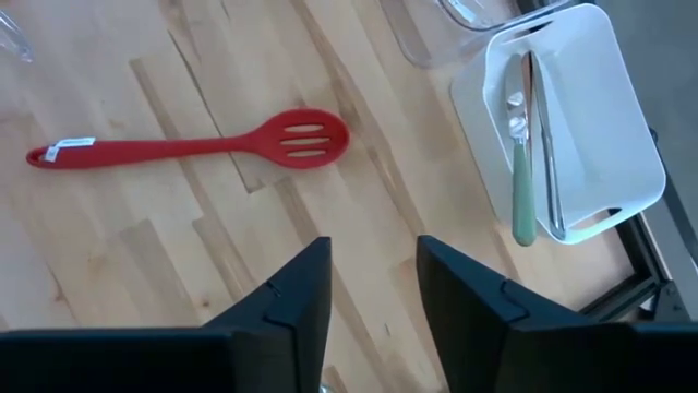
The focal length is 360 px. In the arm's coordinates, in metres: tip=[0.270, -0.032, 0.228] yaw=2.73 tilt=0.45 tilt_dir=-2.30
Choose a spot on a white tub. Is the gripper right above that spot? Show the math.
White tub: pixel (611, 142)
Where the gripper would land: (322, 228)
Offset right in the picture ≈ 0.295 m
Offset up in the picture ≈ 0.087 m
Picture right, in the arm's axes = (cos(yaw), sin(yaw)) = (cos(2.73), sin(2.73)) = (-0.916, 0.400)
Picture up, in the arm's axes = (-sin(yaw), cos(yaw)) = (-0.400, -0.916)
Move = offset right × picture right + offset up × picture up = 0.295 × (-0.916, 0.400) + 0.087 × (-0.400, -0.916) = (-0.305, 0.038) m
Goal = tip + move = (0.270, -0.032) + (-0.305, 0.038) = (-0.035, 0.006) m
Distance to move = √((-0.305)² + 0.038²) = 0.307 m
Lined up (within 0.02 m)? 0.307 ≥ 0.02, so no
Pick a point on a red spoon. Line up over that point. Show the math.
Red spoon: pixel (187, 147)
Where the gripper would land: (322, 228)
Offset right in the picture ≈ -0.122 m
Offset up in the picture ≈ 0.071 m
Picture right, in the arm's axes = (cos(yaw), sin(yaw)) = (cos(2.73), sin(2.73)) = (-0.916, 0.400)
Picture up, in the arm's axes = (-sin(yaw), cos(yaw)) = (-0.400, -0.916)
Move = offset right × picture right + offset up × picture up = -0.122 × (-0.916, 0.400) + 0.071 × (-0.400, -0.916) = (0.083, -0.114) m
Goal = tip + move = (0.270, -0.032) + (0.083, -0.114) = (0.353, -0.146) m
Distance to move = √(0.083² + (-0.114)²) = 0.141 m
Already lined up (within 0.02 m)? 0.141 ≥ 0.02, so no
